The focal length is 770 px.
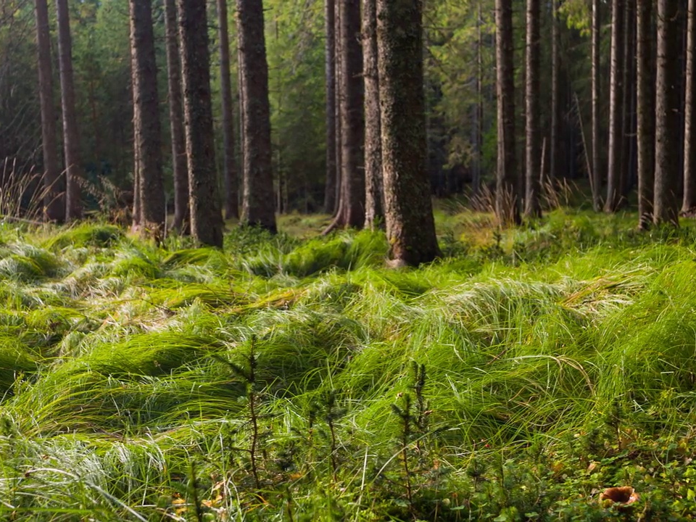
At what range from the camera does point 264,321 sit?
4703 mm

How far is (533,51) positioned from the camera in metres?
13.4

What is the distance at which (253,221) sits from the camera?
11871mm

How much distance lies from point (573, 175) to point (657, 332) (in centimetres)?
3152

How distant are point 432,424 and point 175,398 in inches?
51.9

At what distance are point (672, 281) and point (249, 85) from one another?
8.40 metres

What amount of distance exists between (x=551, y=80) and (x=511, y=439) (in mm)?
26369

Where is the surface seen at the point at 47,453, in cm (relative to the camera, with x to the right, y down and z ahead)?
(-116, 74, 299)

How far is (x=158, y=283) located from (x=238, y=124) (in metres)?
28.9

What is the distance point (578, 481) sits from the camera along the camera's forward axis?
9.32ft

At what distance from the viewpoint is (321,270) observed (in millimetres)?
7099

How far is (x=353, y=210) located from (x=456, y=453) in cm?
1054

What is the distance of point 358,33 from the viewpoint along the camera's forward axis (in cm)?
1195

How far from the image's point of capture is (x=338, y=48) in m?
17.4

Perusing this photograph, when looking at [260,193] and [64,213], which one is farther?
[64,213]

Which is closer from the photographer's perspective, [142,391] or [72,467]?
[72,467]

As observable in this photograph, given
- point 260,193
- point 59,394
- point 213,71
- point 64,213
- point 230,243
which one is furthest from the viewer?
point 213,71

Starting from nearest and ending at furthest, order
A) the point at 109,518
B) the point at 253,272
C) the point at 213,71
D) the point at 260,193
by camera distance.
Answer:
the point at 109,518 < the point at 253,272 < the point at 260,193 < the point at 213,71

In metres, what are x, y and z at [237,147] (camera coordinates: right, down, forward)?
(-5.20, -5.34, 36.21)

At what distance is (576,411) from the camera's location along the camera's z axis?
3.43 m

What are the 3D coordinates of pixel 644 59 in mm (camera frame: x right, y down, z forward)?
(4233, -2879, 10813)

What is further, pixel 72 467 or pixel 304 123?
pixel 304 123

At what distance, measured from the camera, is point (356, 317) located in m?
4.79
